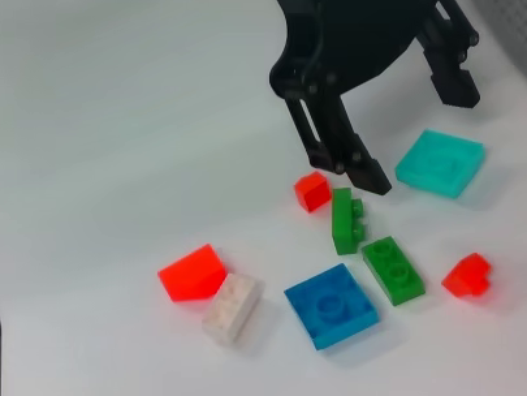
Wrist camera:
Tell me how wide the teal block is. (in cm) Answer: about 3.5 cm
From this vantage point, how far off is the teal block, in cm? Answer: about 40.2 cm
